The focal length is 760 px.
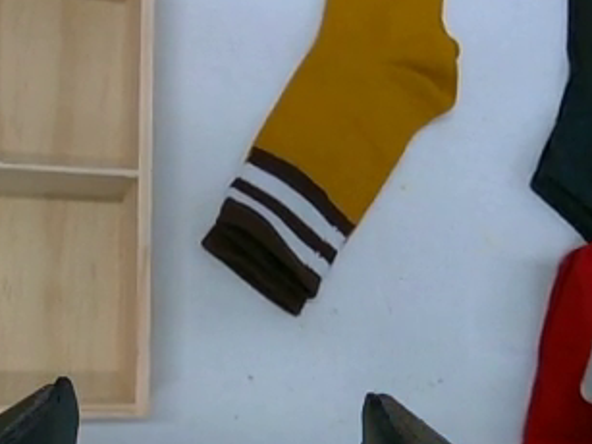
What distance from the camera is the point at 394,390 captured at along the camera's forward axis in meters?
0.449

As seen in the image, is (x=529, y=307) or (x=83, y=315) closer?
(x=83, y=315)

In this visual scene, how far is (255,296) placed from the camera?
0.425 m

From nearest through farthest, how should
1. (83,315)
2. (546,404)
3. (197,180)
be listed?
1. (83,315)
2. (197,180)
3. (546,404)

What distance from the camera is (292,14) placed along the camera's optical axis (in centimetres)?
46.5

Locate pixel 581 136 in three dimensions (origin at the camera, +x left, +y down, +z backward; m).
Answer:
(-0.190, -0.056, -0.525)

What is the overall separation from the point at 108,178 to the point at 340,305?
158 millimetres

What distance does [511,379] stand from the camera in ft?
1.584

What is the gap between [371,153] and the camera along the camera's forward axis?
46.1 cm

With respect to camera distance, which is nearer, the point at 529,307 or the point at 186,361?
the point at 186,361

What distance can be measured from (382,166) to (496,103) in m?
0.103

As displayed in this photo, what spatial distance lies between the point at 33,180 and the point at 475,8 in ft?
1.026

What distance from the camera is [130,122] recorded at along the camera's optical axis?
1.324 ft

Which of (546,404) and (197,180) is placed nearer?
(197,180)

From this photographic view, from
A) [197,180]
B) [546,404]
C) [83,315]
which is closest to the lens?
[83,315]

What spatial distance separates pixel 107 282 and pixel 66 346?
0.129 feet

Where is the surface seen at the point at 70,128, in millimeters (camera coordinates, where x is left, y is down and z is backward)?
(119, -49, -398)

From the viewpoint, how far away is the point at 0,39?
0.394 m

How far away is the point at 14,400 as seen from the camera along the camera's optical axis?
36.2cm

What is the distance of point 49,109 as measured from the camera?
396 mm

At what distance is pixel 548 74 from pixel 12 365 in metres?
0.393

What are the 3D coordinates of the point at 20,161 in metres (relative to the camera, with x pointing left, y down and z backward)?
(0.142, -0.031, -0.386)

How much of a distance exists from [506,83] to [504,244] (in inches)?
4.19
